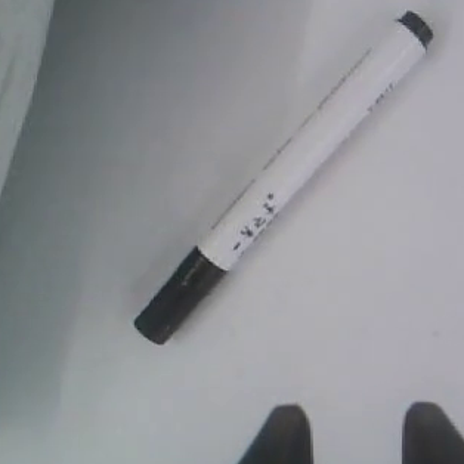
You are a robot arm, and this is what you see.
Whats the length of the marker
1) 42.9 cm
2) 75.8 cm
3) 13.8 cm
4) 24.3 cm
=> 3
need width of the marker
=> 1.4 cm
